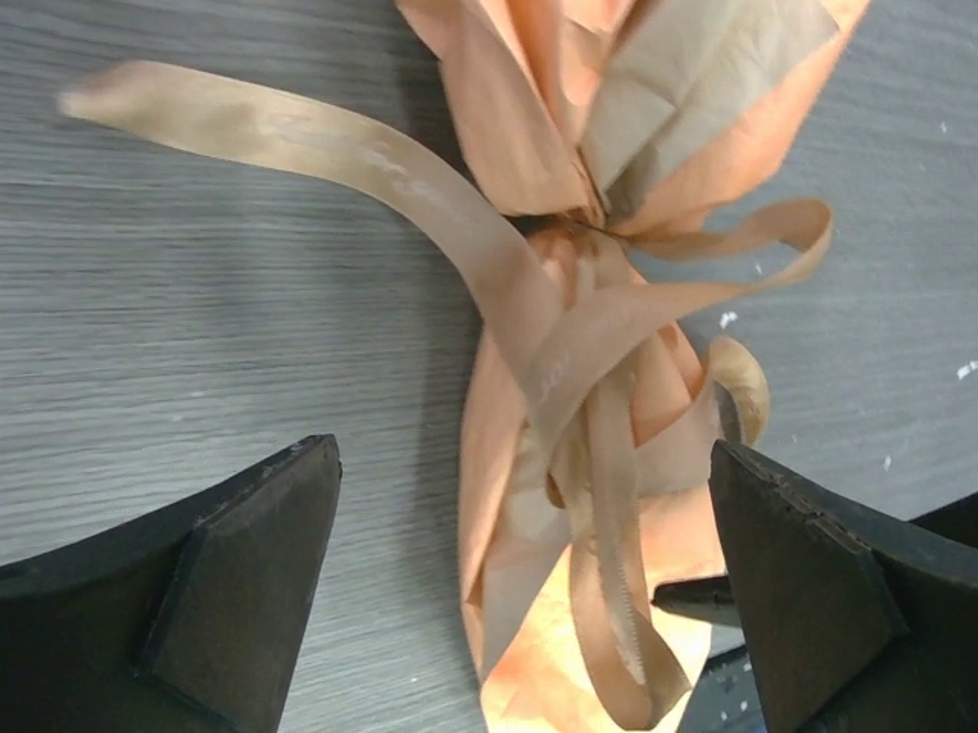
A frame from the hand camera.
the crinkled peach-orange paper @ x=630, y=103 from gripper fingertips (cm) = 9
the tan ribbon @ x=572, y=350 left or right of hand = right
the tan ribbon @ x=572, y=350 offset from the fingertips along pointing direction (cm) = 4
